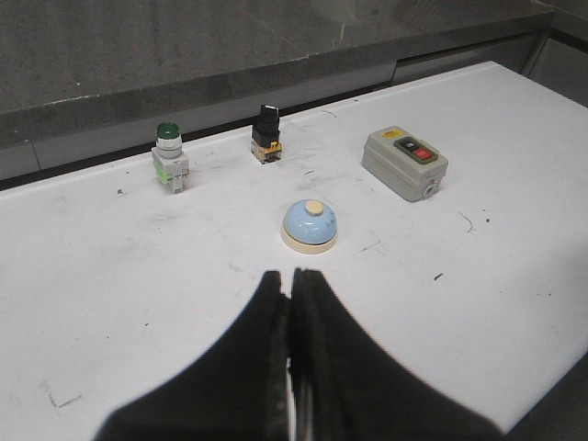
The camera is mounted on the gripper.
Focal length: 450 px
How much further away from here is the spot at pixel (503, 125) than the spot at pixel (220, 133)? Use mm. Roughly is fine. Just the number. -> 119
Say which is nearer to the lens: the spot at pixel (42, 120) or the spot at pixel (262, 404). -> spot at pixel (262, 404)
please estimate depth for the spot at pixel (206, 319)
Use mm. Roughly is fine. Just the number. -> 411
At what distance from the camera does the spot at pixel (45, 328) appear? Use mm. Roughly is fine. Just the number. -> 385
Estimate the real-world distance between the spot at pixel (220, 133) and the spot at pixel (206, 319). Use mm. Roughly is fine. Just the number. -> 305
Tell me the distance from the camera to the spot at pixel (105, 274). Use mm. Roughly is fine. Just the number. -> 435
